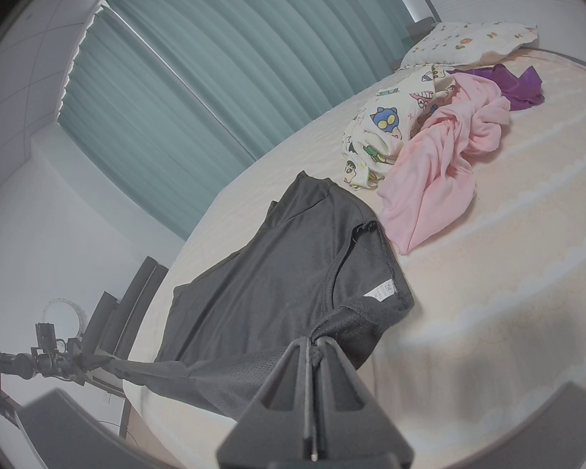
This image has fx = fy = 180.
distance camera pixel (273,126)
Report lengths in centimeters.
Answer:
roughly 143.4 centimeters
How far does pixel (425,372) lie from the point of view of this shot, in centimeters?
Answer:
roughly 9.1 centimeters
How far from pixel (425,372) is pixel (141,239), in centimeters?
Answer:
roughly 270.3 centimeters
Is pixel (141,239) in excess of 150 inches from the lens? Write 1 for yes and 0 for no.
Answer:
0
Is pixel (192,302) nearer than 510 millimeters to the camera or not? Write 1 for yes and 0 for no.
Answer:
1
